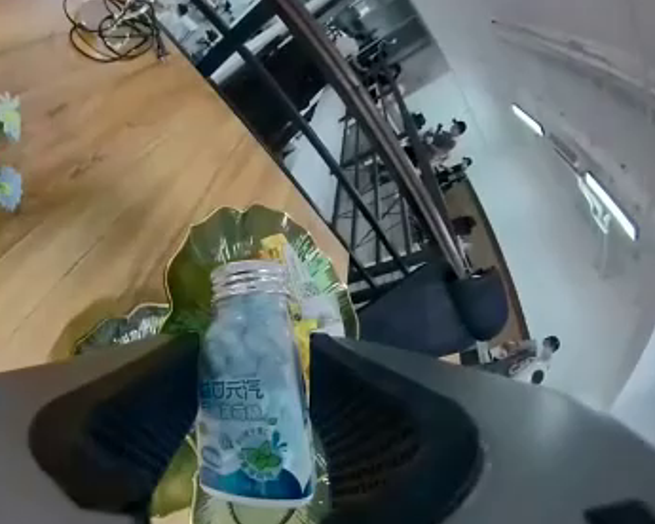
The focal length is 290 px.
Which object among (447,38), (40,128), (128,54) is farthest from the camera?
(447,38)

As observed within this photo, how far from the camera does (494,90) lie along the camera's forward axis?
5.05 metres

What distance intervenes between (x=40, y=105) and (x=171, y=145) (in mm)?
228

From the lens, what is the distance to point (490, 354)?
4.02 metres

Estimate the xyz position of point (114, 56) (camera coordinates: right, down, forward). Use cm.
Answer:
(-35.7, -35.1, 32.3)

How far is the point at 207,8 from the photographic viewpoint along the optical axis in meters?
0.61

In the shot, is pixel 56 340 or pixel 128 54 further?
pixel 128 54

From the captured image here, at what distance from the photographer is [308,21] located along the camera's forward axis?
2.153 ft

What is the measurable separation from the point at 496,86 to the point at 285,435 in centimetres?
694.9

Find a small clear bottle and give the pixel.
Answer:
(253, 412)

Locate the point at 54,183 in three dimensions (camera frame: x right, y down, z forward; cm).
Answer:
(-33.0, -8.2, 24.1)

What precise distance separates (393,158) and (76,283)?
3.127 feet

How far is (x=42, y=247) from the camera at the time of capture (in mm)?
224

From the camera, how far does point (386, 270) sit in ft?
5.14

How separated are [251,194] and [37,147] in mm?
414

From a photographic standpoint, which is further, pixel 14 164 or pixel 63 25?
pixel 63 25

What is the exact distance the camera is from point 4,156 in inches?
7.23

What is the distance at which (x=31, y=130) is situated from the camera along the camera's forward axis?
0.21m
